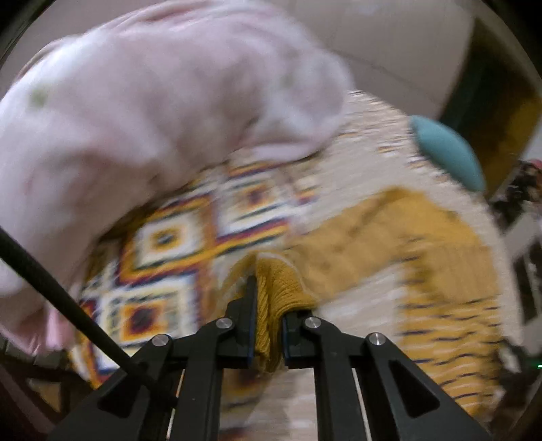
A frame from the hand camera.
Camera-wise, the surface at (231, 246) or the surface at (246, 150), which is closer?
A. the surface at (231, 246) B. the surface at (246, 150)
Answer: A.
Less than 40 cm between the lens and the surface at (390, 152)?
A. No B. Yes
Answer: A.
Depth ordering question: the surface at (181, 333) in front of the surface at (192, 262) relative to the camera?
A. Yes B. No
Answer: A.
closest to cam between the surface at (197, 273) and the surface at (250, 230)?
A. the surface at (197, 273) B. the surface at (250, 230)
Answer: A.
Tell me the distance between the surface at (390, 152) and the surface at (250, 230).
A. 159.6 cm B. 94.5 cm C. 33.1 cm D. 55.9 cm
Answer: D.
